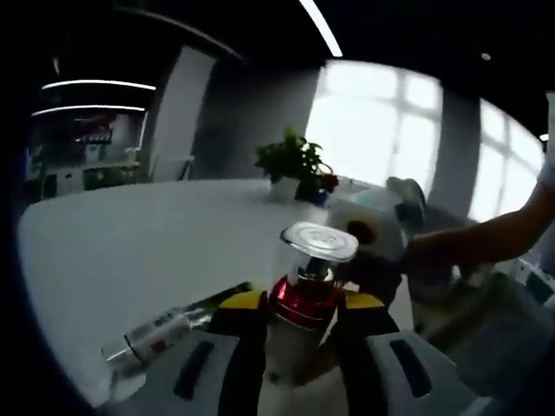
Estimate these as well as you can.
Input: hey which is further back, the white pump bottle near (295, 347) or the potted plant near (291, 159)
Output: The potted plant.
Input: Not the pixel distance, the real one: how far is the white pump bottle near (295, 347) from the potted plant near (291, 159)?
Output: Roughly 33.5 in.
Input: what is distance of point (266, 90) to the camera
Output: Roughly 88.6 in.
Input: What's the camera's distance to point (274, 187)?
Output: Roughly 35.1 in.
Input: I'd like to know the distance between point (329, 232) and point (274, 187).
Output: Roughly 31.9 in.
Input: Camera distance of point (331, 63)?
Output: Roughly 74.0 in.
